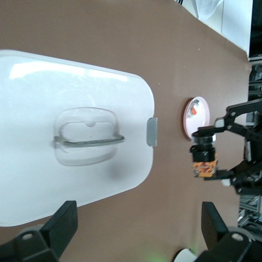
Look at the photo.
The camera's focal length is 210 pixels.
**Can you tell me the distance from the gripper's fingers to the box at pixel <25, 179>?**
206 mm

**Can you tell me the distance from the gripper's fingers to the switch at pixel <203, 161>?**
173 mm

